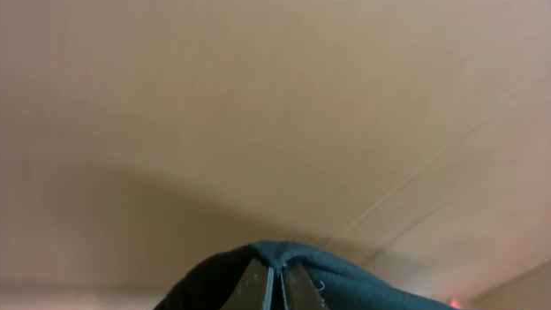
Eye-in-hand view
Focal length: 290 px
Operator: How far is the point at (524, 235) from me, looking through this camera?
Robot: 24 inches
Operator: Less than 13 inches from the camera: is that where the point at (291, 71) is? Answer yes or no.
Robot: yes
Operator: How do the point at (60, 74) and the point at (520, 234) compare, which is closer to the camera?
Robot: the point at (60, 74)
